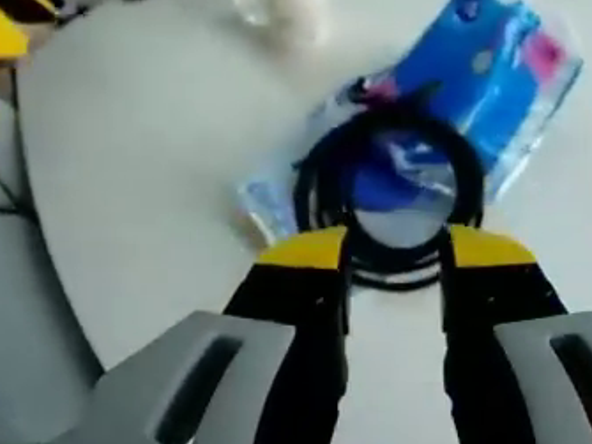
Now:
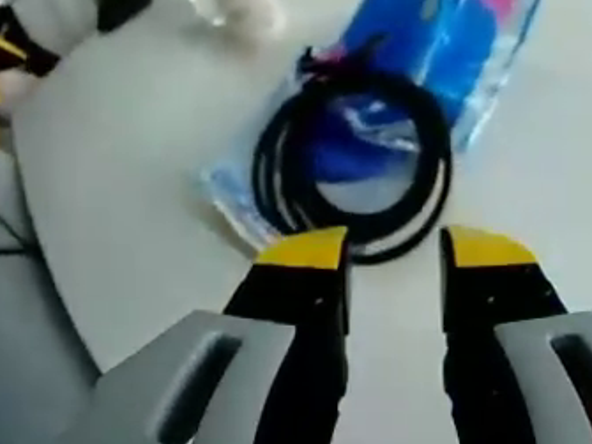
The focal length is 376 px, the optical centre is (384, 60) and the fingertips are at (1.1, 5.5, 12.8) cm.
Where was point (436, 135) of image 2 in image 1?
[472, 182]
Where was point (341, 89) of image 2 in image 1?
[388, 124]
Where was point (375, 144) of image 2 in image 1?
[415, 183]
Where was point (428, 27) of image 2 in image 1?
[479, 82]
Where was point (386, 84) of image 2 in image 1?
[434, 129]
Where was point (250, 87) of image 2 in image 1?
[287, 97]
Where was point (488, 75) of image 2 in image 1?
[523, 135]
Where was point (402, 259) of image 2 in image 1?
[427, 289]
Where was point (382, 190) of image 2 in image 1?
[417, 227]
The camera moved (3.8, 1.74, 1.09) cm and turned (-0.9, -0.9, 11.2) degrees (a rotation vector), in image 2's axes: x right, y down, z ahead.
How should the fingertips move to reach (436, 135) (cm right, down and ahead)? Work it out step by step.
Match in image 1: (472, 182)
Lens distortion: too large to triangulate
Depth by eye ≈ 17.7 cm
Right of the camera = (x - centre x) * depth / focal length = (436 - 384) * 17.7 / 376 = 2.4 cm
Down from the camera = (y - centre y) * depth / focal length = (135 - 60) * 17.7 / 376 = 3.5 cm
From the fingertips = (right, down, depth) - fingertips = (2.4, 3.5, 17.7) - (1.1, 5.5, 12.8) = (1.3, -2.0, 4.9) cm
If I closed now, would that point be between the fingertips? no
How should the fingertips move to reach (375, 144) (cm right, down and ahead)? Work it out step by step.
Match in image 1: (415, 183)
Lens distortion: small
Corrected for the turn = (415, 183) rotated by (0.9, 0.9, -11.2) degrees = (443, 168)
Shift in x = 443 - 375 = 68 px
Pixels from centre = 443 - 384 = 59 px
Depth = (focal length * move right - pixels from centre * move ahead) / shift = (376 * 3.8 - 59 * 1.09) / 68 = (1428.8 - 64.31) / 68 = 1364.49 / 68 = 20.1 cm
Right of the camera = (x - centre x) * depth / focal length = (375 - 384) * 20.1 / 376 = -0.5 cm
Down from the camera = (y - centre y) * depth / focal length = (144 - 60) * 20.1 / 376 = 4.5 cm
From the fingertips = (right, down, depth) - fingertips = (-0.5, 4.5, 20.1) - (1.1, 5.5, 12.8) = (-1.6, -1.0, 7.3) cm
If I closed now, would that point be between the fingertips? no
